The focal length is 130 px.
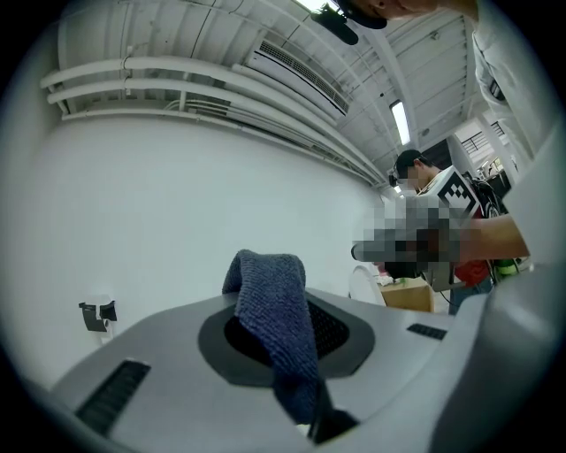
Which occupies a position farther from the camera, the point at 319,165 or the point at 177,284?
the point at 319,165

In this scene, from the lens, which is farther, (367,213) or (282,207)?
(367,213)

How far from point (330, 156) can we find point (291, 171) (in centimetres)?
110.6

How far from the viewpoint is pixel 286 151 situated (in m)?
1.553

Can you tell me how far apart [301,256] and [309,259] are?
0.096m

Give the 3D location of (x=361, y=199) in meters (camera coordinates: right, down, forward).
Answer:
(1.627, -0.517, 2.542)

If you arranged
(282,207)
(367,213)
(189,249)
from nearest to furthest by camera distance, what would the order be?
(189,249)
(282,207)
(367,213)

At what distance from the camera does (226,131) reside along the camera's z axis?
1111 millimetres

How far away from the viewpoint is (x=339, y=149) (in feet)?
5.849

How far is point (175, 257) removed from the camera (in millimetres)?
596

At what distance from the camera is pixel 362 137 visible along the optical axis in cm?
204.3

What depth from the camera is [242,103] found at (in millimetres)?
892

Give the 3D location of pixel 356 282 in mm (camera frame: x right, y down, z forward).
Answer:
(613, 491, 982)

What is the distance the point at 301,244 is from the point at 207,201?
816 millimetres

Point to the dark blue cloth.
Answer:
(274, 300)

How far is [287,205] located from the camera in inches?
48.21

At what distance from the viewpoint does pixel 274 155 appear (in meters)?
1.398

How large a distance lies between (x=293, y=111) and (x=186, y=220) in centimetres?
138.7
